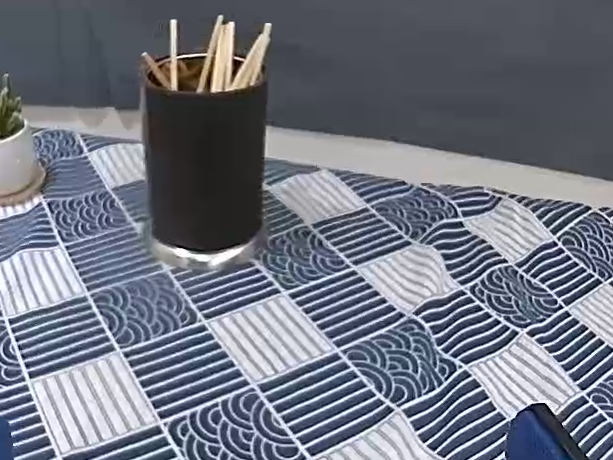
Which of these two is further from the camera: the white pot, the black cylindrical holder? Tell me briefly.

The white pot is the more distant one.

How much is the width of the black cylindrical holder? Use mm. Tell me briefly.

I'd put it at 99 millimeters.

